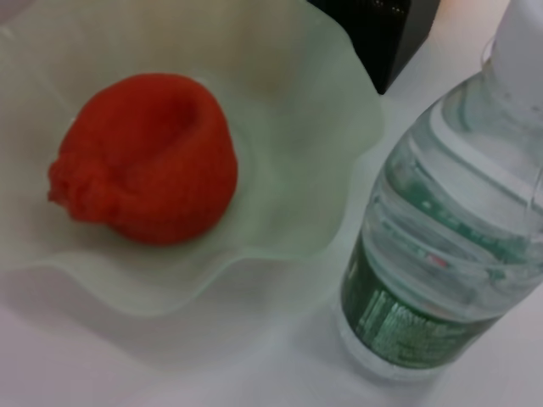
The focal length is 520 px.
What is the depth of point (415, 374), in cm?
22.1
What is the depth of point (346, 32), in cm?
31.6
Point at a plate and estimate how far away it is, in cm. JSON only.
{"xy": [280, 170], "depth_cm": 30.5}
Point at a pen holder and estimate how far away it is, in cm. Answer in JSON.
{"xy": [383, 35], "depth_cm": 30.4}
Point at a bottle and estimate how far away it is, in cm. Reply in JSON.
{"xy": [442, 254], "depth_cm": 15.2}
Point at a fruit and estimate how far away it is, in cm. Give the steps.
Location: (143, 161)
Opposite edges: (72, 126), (234, 187)
Apparent span = sqrt((234 - 72)^2 + (187 - 126)^2) = 173 px
Actual span: about 8.3 cm
Depth = focal length * actual span / apparent span = 520 * 8.3 / 173 = 24.9 cm
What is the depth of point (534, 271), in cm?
14.7
